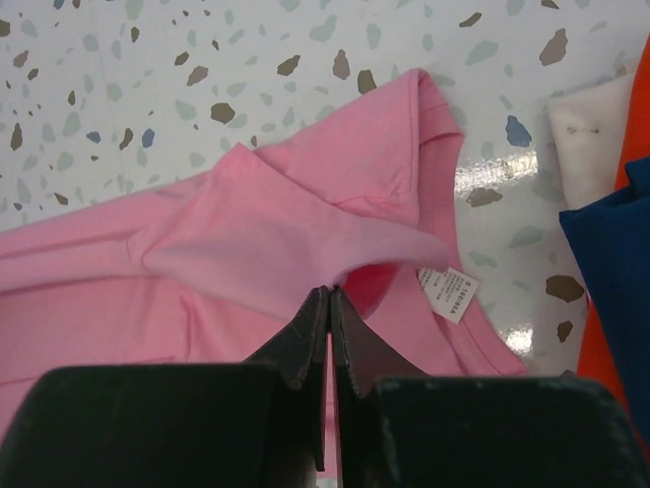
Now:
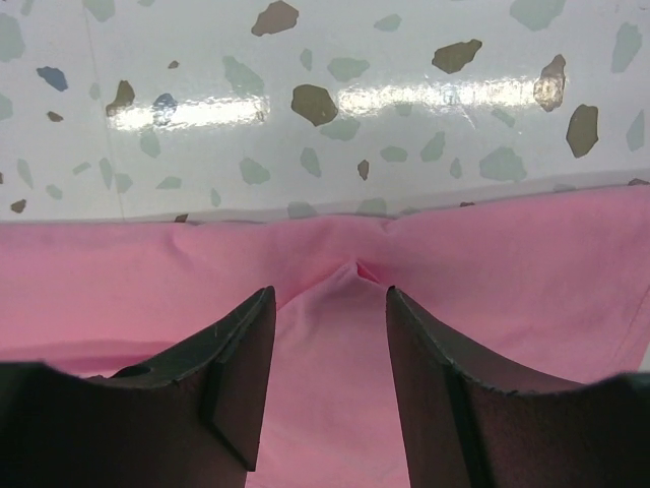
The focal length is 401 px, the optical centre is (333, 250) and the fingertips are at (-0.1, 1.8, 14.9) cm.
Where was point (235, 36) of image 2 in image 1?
[179, 89]
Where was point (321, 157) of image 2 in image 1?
[230, 141]
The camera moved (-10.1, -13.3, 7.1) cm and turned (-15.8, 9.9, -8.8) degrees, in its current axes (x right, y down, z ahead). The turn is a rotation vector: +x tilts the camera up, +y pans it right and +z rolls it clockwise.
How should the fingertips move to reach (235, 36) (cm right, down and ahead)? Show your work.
Match in image 1: (179, 89)
Lens distortion: small
With the camera's turn undone = (179, 89) rotated by (15.8, -9.9, 8.8) degrees = (98, -121)
Parallax in y = -121 - 36 = -157 px
Pixels from centre = -121 - 250 = -371 px
Depth = (focal length · move down - pixels from centre · move ahead) / parallax = (401 · (-13.3) - (-371) · 7.1) / (-157) = (-5333.3 - (-2634.1)) / (-157) = -2699.2 / (-157) = 17.2 cm
Right of the camera ≈ -4.3 cm
Down from the camera ≈ -9.3 cm
From the fingertips = (right, down, depth) - fingertips = (-4.3, -9.3, 17.2) - (-0.1, 1.8, 14.9) = (-4.2, -11.1, 2.3) cm
Between the fingers? no
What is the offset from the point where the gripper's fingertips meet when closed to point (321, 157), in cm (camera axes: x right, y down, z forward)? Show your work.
Match in image 1: (230, 141)
Lens distortion: small
With the camera's turn undone = (230, 141) rotated by (15.8, -9.9, 8.8) degrees = (163, -28)
Parallax in y = -28 - 157 = -185 px
Pixels from centre = -28 - 250 = -278 px
Depth = (focal length · move down - pixels from centre · move ahead) / parallax = (401 · (-13.3) - (-278) · 7.1) / (-185) = (-5333.3 - (-1973.8)) / (-185) = -3359.5 / (-185) = 18.2 cm
Right of the camera = (x - centre x) · depth / focal length = (321 - 333) · 18.2 / 401 = -0.5 cm
Down from the camera = (y - centre y) · depth / focal length = (157 - 250) · 18.2 / 401 = -4.2 cm
From the fingertips = (right, down, depth) - fingertips = (-0.5, -4.2, 18.2) - (-0.1, 1.8, 14.9) = (-0.4, -6.0, 3.3) cm
Between the fingers? no
